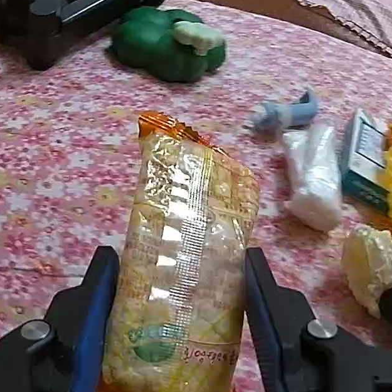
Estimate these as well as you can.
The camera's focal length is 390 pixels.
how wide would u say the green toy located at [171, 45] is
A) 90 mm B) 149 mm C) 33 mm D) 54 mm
A
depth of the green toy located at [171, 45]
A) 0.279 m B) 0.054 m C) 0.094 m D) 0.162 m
A
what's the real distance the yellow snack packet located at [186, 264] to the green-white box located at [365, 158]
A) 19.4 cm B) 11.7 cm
A
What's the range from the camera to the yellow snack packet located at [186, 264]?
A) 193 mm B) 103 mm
B
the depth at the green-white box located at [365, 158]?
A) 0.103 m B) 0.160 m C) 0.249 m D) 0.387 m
C
